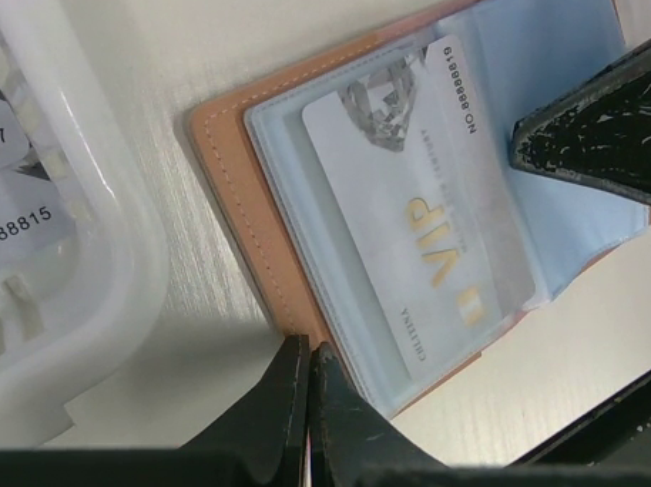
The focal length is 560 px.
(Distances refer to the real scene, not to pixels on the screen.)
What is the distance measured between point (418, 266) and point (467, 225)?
0.070 ft

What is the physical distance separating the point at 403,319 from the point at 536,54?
0.094 m

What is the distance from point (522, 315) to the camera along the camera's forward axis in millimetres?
188

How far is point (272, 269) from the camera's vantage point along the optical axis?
0.141m

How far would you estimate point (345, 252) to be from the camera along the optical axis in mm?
148

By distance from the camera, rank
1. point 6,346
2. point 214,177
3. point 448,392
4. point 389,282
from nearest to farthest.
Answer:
point 6,346, point 214,177, point 389,282, point 448,392

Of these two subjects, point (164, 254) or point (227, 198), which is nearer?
point (164, 254)

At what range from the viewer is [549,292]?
188 mm

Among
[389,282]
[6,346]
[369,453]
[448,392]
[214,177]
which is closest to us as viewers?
[369,453]

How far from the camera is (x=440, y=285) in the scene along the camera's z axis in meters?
0.166

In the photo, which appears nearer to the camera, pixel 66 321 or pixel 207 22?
pixel 66 321

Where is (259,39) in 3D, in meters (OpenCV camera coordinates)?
(-0.016, -0.050, 0.141)

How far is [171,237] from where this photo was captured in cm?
13.2

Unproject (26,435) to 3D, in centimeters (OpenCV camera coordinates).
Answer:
(-4.7, 3.0, 8.3)

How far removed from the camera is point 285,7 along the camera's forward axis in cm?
14.4

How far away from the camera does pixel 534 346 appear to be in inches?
7.89

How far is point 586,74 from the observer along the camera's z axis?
0.628 feet

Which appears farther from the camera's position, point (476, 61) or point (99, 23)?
point (476, 61)

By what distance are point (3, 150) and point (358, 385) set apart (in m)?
0.104

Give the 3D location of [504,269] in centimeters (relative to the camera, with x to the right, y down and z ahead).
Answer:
(5.6, 0.8, 17.7)

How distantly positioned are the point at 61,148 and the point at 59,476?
0.215 feet

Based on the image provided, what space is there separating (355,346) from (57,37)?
0.104 metres

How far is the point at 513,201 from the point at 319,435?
0.119m
